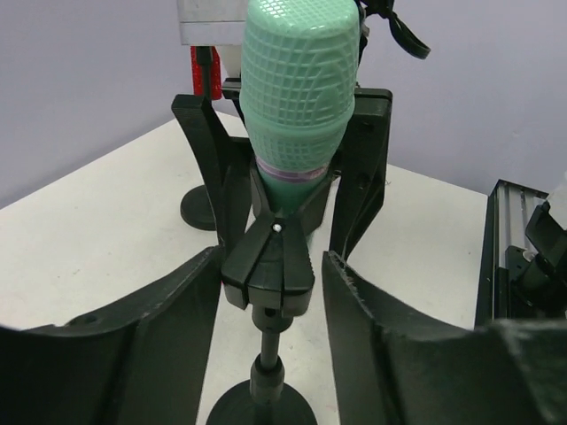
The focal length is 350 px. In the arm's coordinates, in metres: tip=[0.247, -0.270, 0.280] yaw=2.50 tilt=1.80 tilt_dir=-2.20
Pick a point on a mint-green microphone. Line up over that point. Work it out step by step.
Mint-green microphone: pixel (299, 46)
Where the gripper would land: (270, 256)
Error right in the image ≈ 0.005 m
Error up in the image ≈ 0.009 m
Image right, in the arm's axes = (cos(yaw), sin(yaw)) = (cos(2.50), sin(2.50)) = (-0.801, 0.598)
Image up, in the arm's axes = (-sin(yaw), cos(yaw)) = (-0.598, -0.801)
Move = error right · image right + error up · image up = 0.005 · (-0.801, 0.598) + 0.009 · (-0.598, -0.801) = (-0.009, -0.004) m
Goal = tip + move = (0.247, -0.270) + (-0.009, -0.004) = (0.238, -0.274) m
Length of the move = √((-0.009)² + (-0.004)²) = 0.010 m
Lined up to begin with (within 0.02 m)? 0.010 < 0.02, so yes
